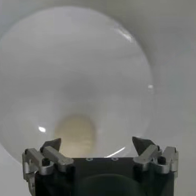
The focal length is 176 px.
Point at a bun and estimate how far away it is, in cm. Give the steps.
Pixel: (75, 133)
Edge pixels: (55, 136), (95, 136)
Span in pixels = 95 − 55 = 40 px
Actual span ≈ 8.0 cm
Distance from the camera = focal length × actual span ÷ span in pixels = 176 × 8.0 ÷ 40 = 35.2 cm
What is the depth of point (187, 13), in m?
0.362
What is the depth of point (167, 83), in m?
0.373
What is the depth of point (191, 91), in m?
0.382
